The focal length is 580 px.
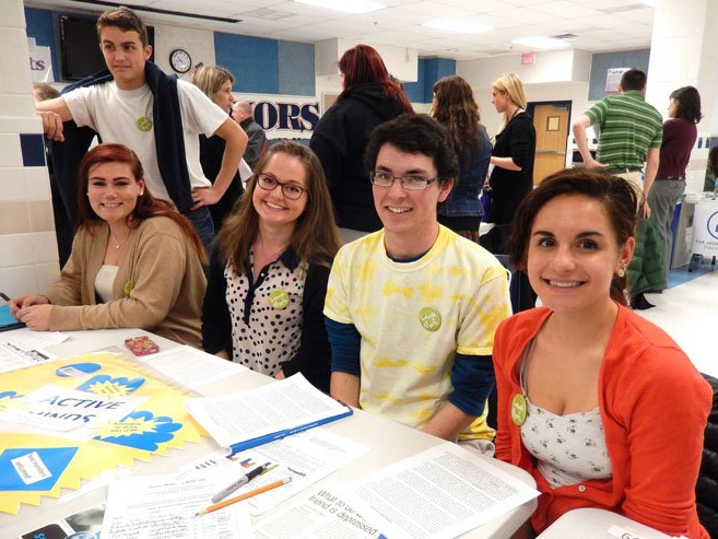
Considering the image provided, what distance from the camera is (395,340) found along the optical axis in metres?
1.49

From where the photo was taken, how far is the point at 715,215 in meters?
5.56

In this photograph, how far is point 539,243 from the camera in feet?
3.92

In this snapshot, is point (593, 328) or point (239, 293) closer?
point (593, 328)

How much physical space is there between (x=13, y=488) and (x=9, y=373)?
0.57 m

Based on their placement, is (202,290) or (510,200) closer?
(202,290)

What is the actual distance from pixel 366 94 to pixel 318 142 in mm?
292

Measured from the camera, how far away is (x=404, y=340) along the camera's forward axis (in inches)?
58.4

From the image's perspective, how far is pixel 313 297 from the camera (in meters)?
1.81

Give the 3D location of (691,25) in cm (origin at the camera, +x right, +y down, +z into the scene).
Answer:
(315, -231, 548)

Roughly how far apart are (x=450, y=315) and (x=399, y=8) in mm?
6615

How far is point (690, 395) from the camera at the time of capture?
99 centimetres

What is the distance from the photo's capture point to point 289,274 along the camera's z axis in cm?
183

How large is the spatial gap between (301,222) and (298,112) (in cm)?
814

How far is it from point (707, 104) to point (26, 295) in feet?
20.8

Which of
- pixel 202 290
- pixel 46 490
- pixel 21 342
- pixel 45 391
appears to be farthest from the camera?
pixel 202 290

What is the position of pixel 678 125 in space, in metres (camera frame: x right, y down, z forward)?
(2.65, -1.20, 4.80)

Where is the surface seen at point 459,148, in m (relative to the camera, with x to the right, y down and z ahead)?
(0.53, -0.63, 3.03)

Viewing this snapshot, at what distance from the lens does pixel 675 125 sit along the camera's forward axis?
4.80 meters

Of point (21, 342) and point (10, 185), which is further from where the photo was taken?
point (10, 185)

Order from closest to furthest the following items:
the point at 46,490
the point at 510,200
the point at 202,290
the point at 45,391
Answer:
the point at 46,490, the point at 45,391, the point at 202,290, the point at 510,200

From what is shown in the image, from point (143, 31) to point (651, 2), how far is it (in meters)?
6.54

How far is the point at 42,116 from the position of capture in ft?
7.46
